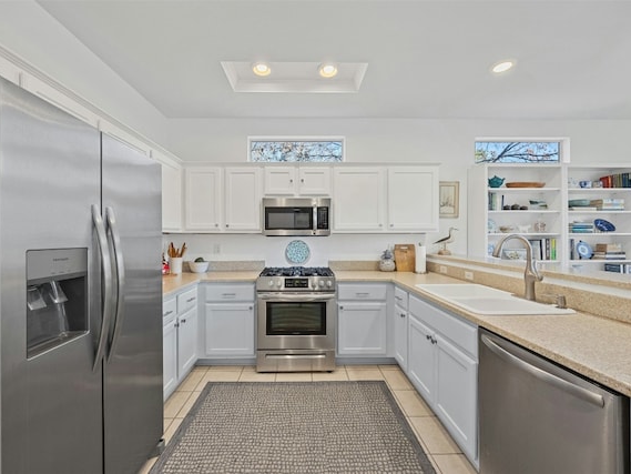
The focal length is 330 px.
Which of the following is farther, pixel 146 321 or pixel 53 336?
pixel 146 321

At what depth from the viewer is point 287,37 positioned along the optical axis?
89.7 inches

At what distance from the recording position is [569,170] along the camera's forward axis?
413 cm

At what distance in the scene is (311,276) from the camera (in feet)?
10.4

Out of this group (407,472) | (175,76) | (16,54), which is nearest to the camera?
(16,54)

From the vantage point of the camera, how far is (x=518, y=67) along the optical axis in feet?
9.06

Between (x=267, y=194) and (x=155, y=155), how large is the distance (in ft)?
3.79

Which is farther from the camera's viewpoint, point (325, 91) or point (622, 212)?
point (622, 212)

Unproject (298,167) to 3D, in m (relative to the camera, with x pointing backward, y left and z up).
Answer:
(-3.55, 0.19, 0.75)

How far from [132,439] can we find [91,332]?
0.67 meters

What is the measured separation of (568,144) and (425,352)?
137 inches

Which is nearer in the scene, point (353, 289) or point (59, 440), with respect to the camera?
point (59, 440)

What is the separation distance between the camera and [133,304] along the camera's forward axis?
1.56 meters

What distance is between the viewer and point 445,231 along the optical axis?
13.2ft

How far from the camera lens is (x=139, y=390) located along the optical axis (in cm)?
161

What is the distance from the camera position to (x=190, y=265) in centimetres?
365

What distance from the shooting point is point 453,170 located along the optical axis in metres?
4.02

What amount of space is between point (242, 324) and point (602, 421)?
106 inches

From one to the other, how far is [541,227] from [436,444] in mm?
3033

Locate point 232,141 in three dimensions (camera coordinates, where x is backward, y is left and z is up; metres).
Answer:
(-3.86, 0.99, 1.13)

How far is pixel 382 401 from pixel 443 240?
203 centimetres

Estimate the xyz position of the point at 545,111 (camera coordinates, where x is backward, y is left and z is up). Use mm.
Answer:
(-3768, -2569, 1405)

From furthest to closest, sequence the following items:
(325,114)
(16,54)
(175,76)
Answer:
(325,114) → (175,76) → (16,54)
